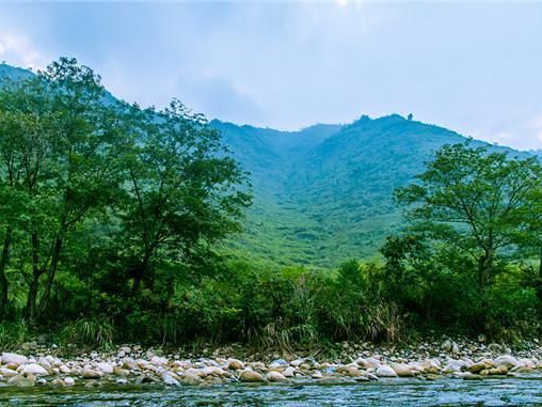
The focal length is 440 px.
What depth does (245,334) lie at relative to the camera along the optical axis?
448 inches

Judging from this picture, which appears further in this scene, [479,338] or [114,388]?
[479,338]

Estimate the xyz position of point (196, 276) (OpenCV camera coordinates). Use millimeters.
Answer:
(-2279, 2225, 13373)

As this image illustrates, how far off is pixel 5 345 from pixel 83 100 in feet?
23.9

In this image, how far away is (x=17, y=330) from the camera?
11258 millimetres

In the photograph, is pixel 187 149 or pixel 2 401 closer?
pixel 2 401

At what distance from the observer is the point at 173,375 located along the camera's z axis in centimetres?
777

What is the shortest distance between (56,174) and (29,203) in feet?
6.15

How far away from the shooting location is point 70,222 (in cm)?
1255

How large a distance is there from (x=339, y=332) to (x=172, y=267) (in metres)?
5.25

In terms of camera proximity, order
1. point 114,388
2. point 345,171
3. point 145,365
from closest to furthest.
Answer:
1. point 114,388
2. point 145,365
3. point 345,171

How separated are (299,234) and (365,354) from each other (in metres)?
32.7

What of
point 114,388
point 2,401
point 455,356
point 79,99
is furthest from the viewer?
point 79,99

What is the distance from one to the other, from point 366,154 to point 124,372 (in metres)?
68.6

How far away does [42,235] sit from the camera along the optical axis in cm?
1172

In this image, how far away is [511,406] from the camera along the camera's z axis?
5.59 meters

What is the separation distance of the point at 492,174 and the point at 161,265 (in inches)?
419

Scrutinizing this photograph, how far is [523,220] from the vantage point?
13655 mm

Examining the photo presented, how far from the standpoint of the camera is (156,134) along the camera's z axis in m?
13.9

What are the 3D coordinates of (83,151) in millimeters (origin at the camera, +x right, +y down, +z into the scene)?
(-5731, -1600, 13147)

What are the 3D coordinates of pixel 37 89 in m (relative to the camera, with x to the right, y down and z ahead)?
(-7.03, -3.45, 12.88)

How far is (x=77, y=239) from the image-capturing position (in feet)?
41.7

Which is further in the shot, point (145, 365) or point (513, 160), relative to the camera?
point (513, 160)
